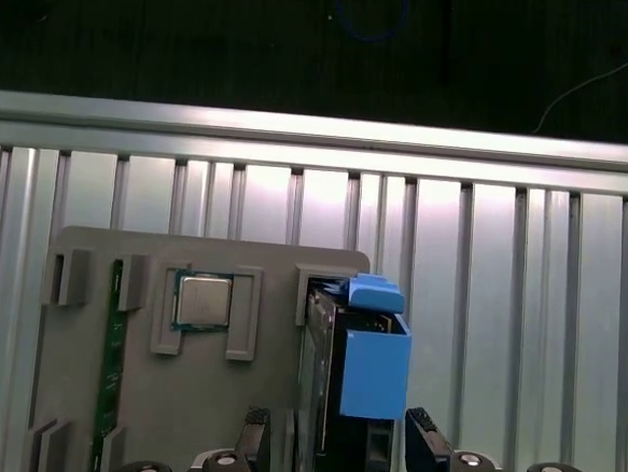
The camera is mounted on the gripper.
So how far away from us is pixel 487,169 in this picture, in m? 0.300 m
Which is nearer in depth, pixel 396,135 or pixel 141,3? pixel 396,135
Which of pixel 165,202 and pixel 275,12 is at the front, depth-wise? pixel 165,202
